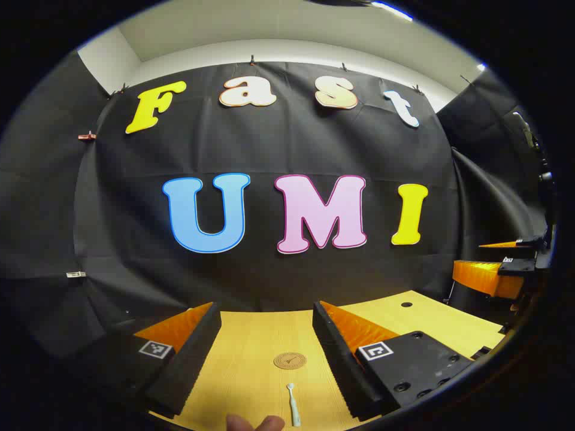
1. How far is pixel 391,236 from pixel 332,184 in cm? No need to be exact. Leave out the unit.
37
2. how far apart pixel 257,150 and pixel 279,333
[cm] No need to be exact. Leave out the unit.
77
3. Need to know if pixel 279,333 is further from the camera than pixel 335,134. (Y/N)
N
4. How far is it from pixel 359,241 over to pixel 335,134 in cm? No need to be exact. Leave out the unit.
51
5. Camera-to-pixel 257,150 range in cm? No need to be exact. Leave out the unit.
67
6. Along the viewing direction, how far away is pixel 332,184 in cm? No need to be exact. Leave out the unit.
71
